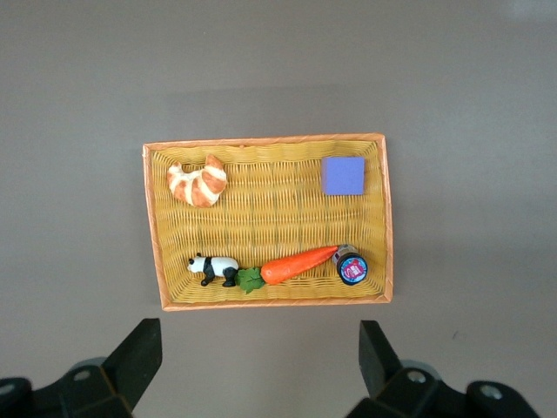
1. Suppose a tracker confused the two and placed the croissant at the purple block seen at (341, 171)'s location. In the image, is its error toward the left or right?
Right.
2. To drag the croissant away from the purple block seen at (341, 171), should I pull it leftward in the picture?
Yes.
